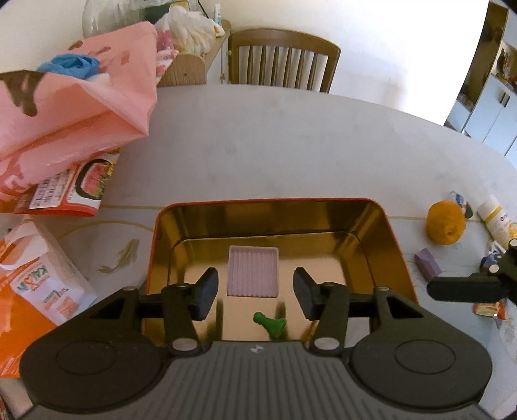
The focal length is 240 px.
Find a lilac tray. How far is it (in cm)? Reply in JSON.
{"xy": [253, 271], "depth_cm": 19.4}
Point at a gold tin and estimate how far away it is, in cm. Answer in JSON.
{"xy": [381, 223], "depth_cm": 18.3}
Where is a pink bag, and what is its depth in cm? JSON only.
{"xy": [81, 107], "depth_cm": 11.8}
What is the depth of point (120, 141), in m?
0.140
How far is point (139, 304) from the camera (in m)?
0.083
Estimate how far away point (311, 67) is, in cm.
86.2
